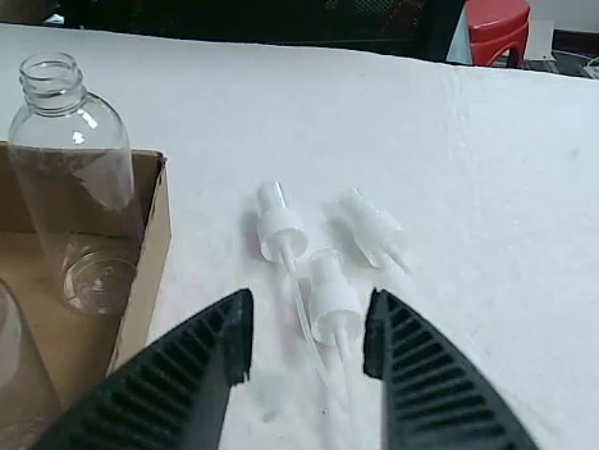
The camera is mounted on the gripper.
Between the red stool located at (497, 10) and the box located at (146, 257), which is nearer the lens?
The box is closest.
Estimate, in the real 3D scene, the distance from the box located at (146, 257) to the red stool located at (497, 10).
Just about 37.6 inches.
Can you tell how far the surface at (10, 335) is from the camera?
I'd estimate 6.3 inches.
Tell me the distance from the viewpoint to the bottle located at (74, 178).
Roughly 7.9 inches from the viewpoint.
